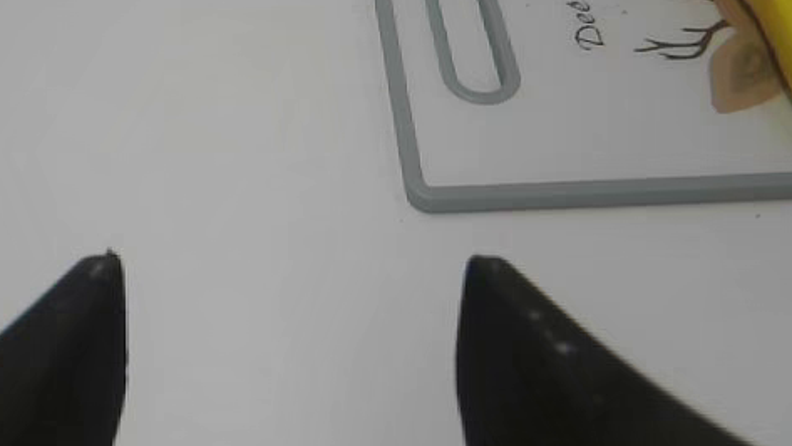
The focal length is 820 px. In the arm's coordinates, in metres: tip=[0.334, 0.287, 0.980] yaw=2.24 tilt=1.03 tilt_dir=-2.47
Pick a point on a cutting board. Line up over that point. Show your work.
Cutting board: pixel (570, 67)
Going straight down, the gripper lands: below the picture
Offset right in the picture ≈ 0.148 m
Offset up in the picture ≈ 0.236 m
Picture right, in the arm's axes = (cos(yaw), sin(yaw)) = (cos(2.24), sin(2.24)) = (-0.620, 0.784)
Picture up, in the arm's axes = (-sin(yaw), cos(yaw)) = (-0.784, -0.620)
Move = offset right · picture right + offset up · picture up = 0.148 · (-0.620, 0.784) + 0.236 · (-0.784, -0.620) = (-0.277, -0.030) m
New position = tip + move = (0.334, 0.287) + (-0.277, -0.030) = (0.057, 0.257) m
Distance to move = √((-0.277)² + (-0.030)²) = 0.279 m
Lined up before moving (within 0.02 m)? 0.279 ≥ 0.02, so no
